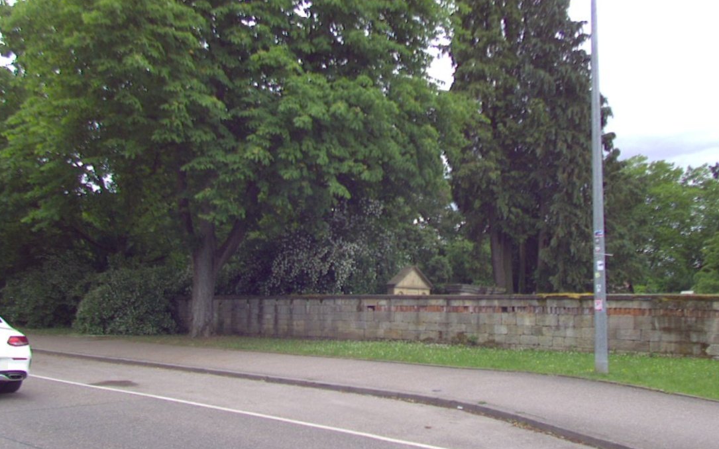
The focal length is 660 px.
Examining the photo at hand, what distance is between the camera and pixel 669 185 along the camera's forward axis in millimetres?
59527

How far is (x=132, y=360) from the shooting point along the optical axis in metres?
15.5

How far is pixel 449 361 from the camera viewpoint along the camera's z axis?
46.7 ft

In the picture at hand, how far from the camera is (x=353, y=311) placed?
736 inches

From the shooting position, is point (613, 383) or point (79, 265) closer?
point (613, 383)

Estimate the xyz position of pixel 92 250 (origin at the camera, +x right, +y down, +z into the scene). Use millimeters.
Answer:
(-11972, 1151, 29370)

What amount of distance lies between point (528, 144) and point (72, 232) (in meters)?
18.5

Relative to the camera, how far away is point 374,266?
69.0 ft

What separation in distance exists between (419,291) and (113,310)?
34.6 ft

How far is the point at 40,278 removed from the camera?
27.1m

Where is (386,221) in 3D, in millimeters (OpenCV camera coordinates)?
(1003, -100, 25097)

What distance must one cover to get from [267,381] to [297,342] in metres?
8.01

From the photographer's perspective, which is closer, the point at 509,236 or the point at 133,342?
the point at 133,342

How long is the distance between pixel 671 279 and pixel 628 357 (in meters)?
36.1

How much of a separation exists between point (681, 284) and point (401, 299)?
108 ft

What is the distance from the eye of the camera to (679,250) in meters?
56.0

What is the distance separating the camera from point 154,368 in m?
14.2

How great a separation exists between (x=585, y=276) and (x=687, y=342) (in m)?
13.8

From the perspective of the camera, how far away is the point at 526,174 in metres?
27.2

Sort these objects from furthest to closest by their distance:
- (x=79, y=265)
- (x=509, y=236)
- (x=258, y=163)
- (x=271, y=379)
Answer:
(x=79, y=265) > (x=509, y=236) > (x=258, y=163) > (x=271, y=379)

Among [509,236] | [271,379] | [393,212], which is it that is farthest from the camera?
[509,236]

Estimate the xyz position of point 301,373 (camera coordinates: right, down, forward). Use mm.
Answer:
(-1143, 2850, 12824)

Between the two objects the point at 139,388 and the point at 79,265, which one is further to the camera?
the point at 79,265
